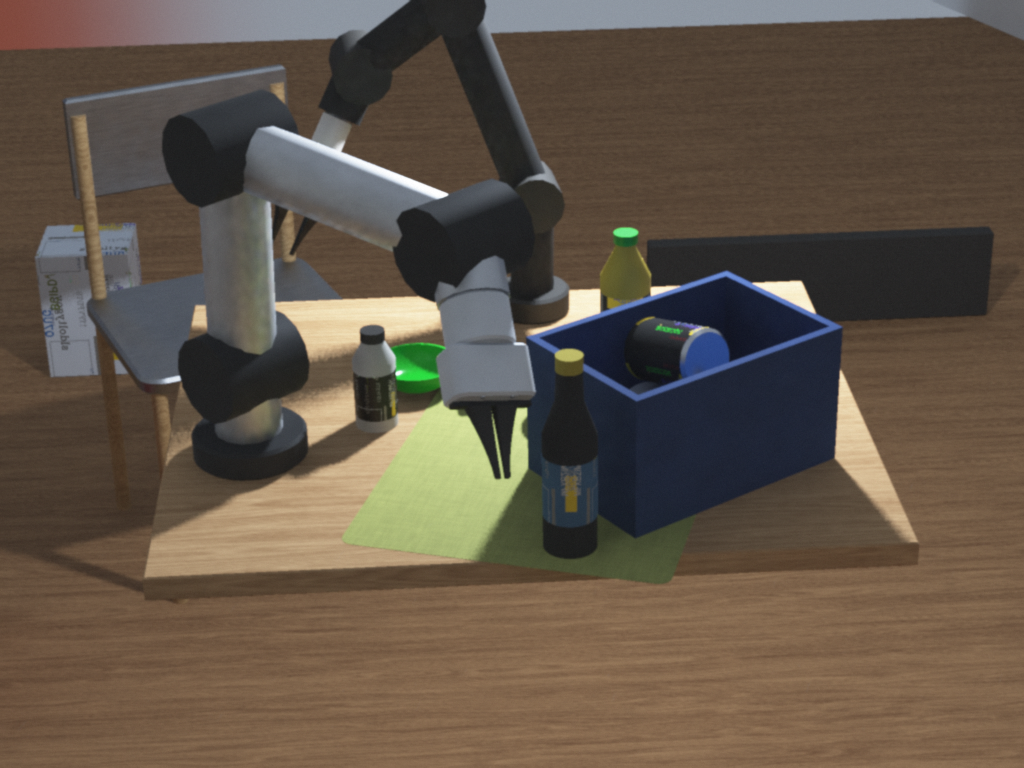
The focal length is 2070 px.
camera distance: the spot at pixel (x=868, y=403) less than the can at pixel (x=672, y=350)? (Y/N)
N
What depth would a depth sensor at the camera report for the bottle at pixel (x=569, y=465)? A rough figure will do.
Its depth is about 2.2 metres.
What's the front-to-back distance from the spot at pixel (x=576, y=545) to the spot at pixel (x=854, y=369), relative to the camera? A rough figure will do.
My estimate is 2.4 metres.
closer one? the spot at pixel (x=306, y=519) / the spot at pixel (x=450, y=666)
The spot at pixel (x=306, y=519) is nearer the lens.
